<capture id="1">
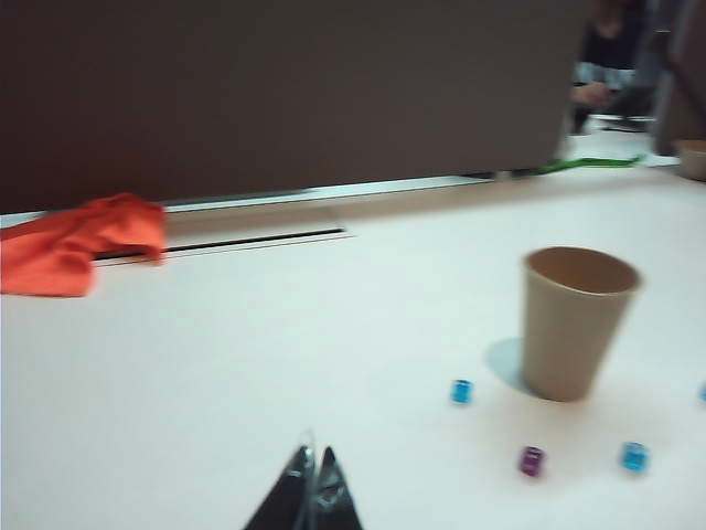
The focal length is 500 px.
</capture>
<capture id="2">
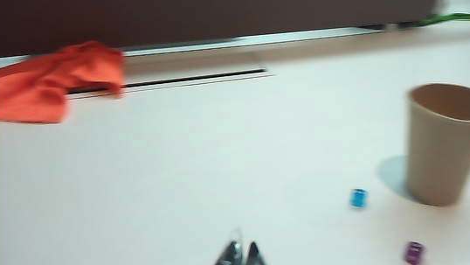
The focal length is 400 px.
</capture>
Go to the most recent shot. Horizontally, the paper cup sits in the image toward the right.
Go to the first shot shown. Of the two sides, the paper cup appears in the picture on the right.
